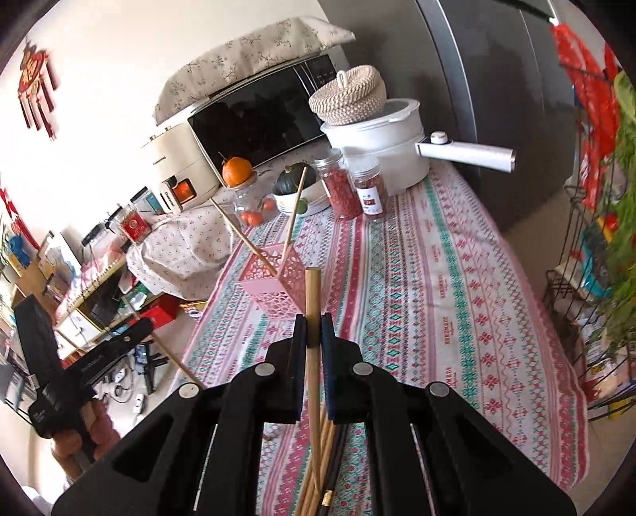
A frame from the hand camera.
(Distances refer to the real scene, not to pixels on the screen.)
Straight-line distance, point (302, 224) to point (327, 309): 0.269 meters.
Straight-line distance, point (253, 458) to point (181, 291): 0.946 meters.
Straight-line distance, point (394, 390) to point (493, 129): 0.675 meters.
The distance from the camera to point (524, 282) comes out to 0.247 meters.
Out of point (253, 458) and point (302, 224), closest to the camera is point (253, 458).
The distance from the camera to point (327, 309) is 0.372 meters.
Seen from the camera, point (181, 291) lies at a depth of 0.845 meters.
